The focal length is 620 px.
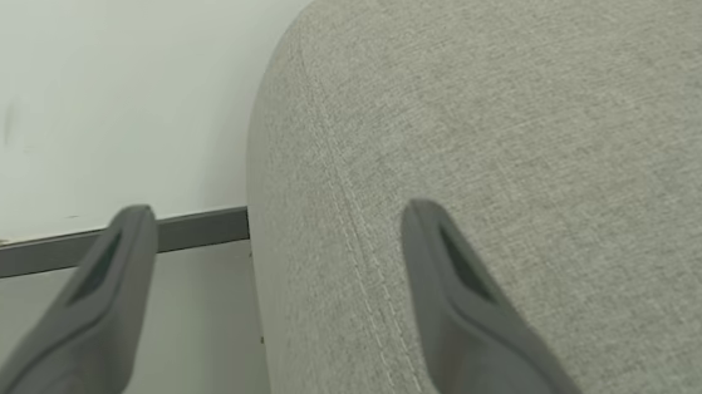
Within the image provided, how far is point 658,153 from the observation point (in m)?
0.203

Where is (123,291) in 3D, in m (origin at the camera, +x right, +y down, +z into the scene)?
(-0.032, 0.014, 0.084)

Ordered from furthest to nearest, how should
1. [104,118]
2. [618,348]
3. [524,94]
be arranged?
1. [104,118]
2. [524,94]
3. [618,348]

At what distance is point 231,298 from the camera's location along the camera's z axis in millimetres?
606

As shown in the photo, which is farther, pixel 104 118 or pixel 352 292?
pixel 104 118

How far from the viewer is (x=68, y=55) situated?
45.7 centimetres

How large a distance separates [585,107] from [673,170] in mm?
37

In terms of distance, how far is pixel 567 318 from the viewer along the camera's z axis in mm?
173

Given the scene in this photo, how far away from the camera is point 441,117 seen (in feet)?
0.768

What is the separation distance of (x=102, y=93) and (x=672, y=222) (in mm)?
429

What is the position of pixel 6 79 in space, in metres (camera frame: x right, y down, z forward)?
(-0.273, -0.094, 0.457)

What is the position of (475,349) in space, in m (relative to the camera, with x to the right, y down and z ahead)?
(0.015, 0.019, 0.080)

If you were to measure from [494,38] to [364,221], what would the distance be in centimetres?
9.8

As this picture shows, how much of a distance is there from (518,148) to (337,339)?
0.087m

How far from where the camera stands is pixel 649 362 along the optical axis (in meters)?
0.161

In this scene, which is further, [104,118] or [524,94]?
[104,118]

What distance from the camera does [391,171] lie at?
226mm

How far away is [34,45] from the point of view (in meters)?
0.443

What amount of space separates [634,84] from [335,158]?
105 millimetres

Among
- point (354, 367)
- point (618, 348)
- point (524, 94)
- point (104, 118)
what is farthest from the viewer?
point (104, 118)

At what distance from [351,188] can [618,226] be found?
3.44 inches

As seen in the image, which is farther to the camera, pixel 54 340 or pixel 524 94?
pixel 524 94

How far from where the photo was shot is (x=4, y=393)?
0.217ft
